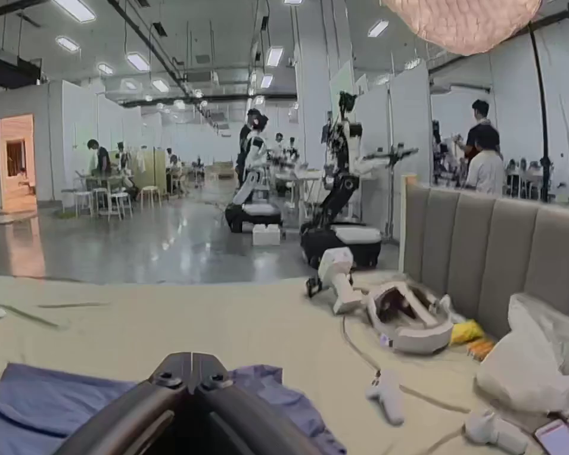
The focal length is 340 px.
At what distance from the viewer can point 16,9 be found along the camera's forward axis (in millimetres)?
3334

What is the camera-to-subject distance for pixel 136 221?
4.996m

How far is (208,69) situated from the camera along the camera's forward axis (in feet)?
24.770

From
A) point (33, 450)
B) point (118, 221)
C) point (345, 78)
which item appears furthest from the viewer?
point (118, 221)

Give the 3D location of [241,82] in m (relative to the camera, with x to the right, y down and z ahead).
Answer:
(-0.941, -3.532, 7.731)

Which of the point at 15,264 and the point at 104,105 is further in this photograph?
the point at 104,105

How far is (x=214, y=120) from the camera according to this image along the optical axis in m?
7.391

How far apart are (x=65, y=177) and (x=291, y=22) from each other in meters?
5.912

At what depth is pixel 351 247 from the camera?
284.4 centimetres

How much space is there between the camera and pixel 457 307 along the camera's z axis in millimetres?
947

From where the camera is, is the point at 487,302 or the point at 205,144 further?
the point at 205,144

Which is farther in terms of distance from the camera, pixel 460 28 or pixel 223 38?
pixel 223 38

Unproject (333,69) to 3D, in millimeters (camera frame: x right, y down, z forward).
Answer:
(1045, -2922, 5994)

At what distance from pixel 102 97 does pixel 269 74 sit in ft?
13.020

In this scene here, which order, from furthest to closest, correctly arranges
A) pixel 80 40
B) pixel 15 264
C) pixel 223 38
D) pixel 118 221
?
pixel 223 38 → pixel 80 40 → pixel 118 221 → pixel 15 264

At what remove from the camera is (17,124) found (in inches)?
224.09

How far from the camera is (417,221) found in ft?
3.946

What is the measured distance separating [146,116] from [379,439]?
7.856m

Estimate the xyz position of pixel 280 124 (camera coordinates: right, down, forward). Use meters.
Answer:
(-0.037, -2.366, 7.660)

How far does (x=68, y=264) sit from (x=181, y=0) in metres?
6.758

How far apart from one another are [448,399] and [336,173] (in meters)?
2.530

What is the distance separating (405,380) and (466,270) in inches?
16.21

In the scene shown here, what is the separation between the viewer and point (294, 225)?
4529mm
